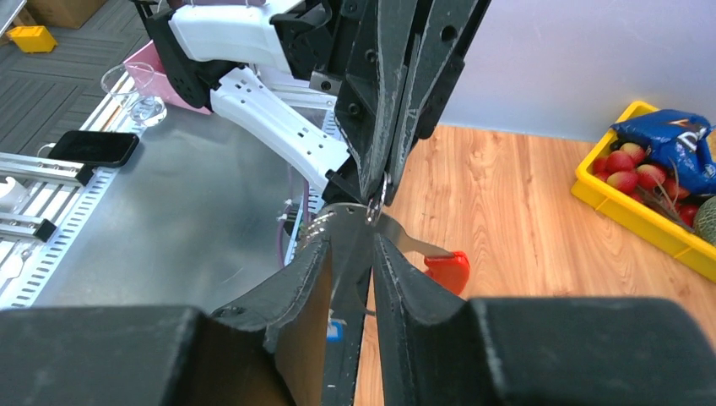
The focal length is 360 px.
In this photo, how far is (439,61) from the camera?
16.1 centimetres

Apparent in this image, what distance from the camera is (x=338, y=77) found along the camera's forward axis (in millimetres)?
212

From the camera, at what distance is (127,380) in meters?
0.031

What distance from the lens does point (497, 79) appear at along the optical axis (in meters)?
0.676

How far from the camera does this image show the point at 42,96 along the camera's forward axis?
197.8cm

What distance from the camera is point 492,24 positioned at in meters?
0.595

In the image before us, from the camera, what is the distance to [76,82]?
6.715 ft

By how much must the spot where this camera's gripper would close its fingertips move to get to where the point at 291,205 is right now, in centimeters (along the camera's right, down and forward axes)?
(-9.8, -1.1, 45.2)

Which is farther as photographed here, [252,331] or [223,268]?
[223,268]

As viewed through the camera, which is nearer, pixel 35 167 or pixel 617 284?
pixel 617 284

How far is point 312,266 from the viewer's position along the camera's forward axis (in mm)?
110

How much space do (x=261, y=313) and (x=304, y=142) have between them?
410 mm

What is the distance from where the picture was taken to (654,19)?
0.551 meters

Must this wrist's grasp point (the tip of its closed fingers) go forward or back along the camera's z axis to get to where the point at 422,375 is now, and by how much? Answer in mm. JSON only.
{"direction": "back", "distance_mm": 91}

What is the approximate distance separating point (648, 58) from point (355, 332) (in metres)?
0.653

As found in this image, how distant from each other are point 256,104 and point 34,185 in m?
0.468

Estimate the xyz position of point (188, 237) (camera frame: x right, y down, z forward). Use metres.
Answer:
(-0.262, 0.057, 0.572)

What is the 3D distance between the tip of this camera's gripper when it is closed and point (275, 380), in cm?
8.9

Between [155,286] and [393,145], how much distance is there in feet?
1.659

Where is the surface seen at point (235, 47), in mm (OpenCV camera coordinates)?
(-122, -158, 373)

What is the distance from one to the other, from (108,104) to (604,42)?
932 mm

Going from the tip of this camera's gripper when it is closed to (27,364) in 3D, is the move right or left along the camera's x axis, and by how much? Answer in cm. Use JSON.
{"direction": "left", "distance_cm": 2.3}

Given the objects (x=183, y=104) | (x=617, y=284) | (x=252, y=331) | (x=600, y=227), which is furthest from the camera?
(x=183, y=104)

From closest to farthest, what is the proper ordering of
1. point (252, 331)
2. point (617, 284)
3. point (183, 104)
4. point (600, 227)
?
point (252, 331) < point (617, 284) < point (600, 227) < point (183, 104)

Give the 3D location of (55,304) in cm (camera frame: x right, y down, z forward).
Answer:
(-42.6, 14.7, 51.0)

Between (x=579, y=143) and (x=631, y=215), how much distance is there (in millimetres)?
190

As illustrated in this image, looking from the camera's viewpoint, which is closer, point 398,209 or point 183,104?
point 398,209
